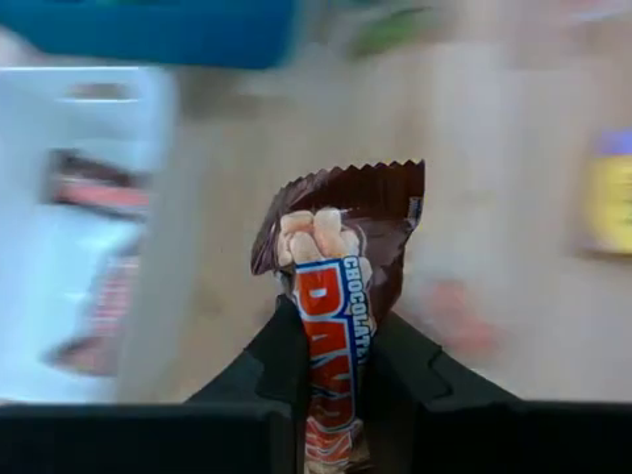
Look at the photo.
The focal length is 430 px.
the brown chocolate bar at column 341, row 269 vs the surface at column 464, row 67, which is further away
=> surface at column 464, row 67
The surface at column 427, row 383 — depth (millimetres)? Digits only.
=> 65
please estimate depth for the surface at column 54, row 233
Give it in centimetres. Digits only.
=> 30.3
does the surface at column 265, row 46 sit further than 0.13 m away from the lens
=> yes
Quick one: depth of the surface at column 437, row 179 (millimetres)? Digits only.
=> 275
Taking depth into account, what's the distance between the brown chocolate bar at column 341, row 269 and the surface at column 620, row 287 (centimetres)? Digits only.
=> 23.3
